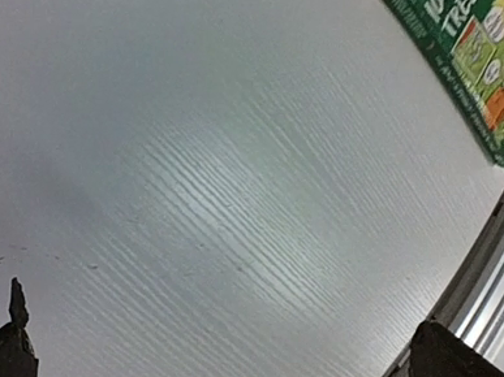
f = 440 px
- Is the green book at (470, 3) at a distance of less than 70 centimeters from the tips of the gripper fingers?
- Yep
